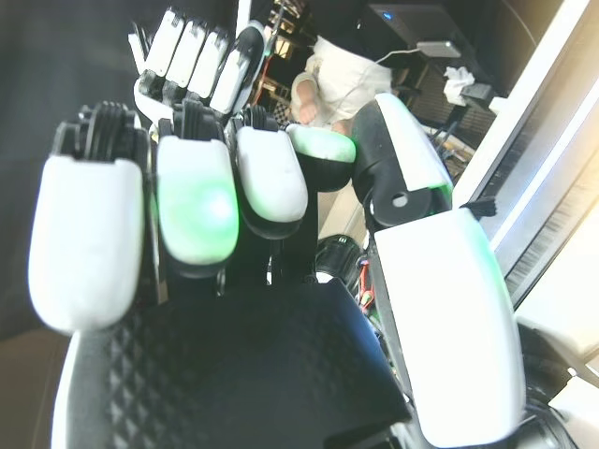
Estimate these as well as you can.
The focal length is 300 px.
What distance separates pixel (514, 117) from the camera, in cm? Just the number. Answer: 40.7
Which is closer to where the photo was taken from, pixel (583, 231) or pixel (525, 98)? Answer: pixel (583, 231)
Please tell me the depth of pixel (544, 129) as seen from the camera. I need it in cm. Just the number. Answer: 37.4
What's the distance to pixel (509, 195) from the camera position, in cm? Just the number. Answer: 39.2
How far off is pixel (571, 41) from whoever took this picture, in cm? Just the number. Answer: 36.6
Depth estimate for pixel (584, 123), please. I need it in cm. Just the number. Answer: 34.1
